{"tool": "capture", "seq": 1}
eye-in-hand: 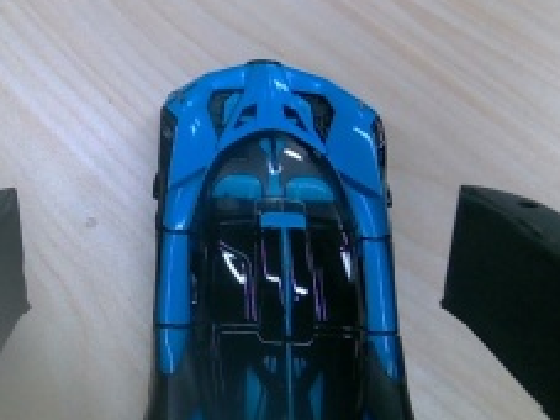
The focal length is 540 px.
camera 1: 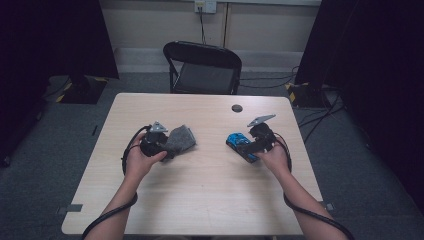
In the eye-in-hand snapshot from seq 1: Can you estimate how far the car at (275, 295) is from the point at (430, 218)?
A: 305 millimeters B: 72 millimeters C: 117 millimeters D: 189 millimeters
B
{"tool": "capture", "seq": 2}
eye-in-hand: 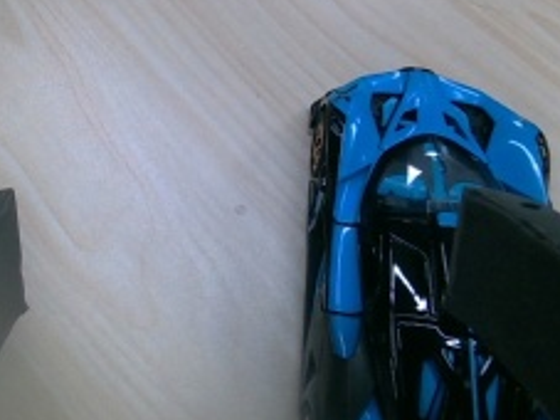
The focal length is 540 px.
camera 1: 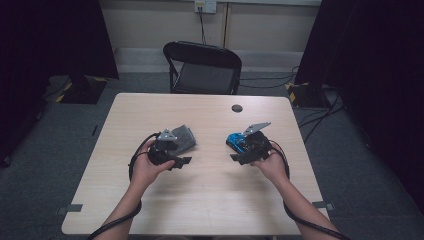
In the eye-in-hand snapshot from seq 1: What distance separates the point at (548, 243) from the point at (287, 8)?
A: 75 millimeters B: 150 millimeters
B
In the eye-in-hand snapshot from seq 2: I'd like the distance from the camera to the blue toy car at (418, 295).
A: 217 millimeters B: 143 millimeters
B
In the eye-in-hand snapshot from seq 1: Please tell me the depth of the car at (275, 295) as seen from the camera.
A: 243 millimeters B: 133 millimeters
B
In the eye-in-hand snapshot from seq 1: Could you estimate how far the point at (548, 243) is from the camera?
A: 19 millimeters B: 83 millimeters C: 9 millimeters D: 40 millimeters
B
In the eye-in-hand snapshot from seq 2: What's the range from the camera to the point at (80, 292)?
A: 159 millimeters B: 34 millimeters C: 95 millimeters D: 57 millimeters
A
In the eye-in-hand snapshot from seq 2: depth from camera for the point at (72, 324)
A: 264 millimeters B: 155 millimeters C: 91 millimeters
B
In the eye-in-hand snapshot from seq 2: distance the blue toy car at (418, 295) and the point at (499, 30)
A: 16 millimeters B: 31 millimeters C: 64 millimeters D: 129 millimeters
D
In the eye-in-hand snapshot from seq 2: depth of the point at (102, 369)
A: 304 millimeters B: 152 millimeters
B
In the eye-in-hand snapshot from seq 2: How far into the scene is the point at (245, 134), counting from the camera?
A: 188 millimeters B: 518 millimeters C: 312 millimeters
A
